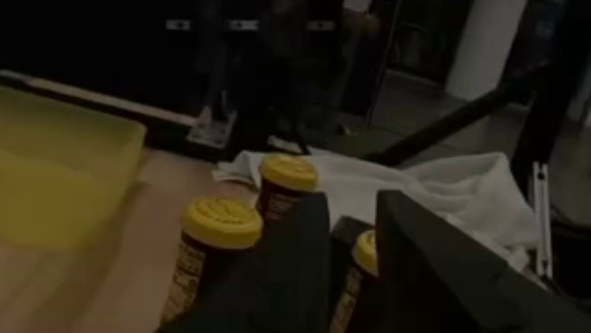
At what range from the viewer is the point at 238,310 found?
6.4 cm

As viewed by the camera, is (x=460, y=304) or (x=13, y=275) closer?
(x=460, y=304)

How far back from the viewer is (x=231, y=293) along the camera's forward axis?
0.224 ft

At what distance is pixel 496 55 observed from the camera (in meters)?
4.78

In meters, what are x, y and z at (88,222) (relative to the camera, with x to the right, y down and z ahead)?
(-0.179, 0.048, 0.519)

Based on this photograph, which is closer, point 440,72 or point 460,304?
point 460,304

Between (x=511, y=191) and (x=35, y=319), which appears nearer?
(x=35, y=319)

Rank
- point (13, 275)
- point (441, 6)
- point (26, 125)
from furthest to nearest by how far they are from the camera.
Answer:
1. point (441, 6)
2. point (26, 125)
3. point (13, 275)

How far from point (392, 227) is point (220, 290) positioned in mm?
34

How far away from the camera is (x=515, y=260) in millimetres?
670

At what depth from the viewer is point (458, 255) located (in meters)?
0.08

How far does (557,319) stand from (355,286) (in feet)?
1.08

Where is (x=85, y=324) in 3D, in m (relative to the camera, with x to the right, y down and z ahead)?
(-0.146, 0.109, 0.421)

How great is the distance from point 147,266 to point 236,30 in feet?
0.81

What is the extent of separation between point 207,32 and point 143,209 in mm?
192

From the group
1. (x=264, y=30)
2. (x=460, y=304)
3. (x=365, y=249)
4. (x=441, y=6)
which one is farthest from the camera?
(x=441, y=6)

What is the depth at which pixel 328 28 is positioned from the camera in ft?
1.95

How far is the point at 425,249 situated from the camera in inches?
3.19

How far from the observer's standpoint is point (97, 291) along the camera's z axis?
46.0 centimetres

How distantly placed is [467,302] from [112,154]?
24.48 inches

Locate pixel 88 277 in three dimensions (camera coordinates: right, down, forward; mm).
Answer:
(-162, 86, 475)

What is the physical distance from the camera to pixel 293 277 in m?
0.07

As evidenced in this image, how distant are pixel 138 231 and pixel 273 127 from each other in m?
0.27
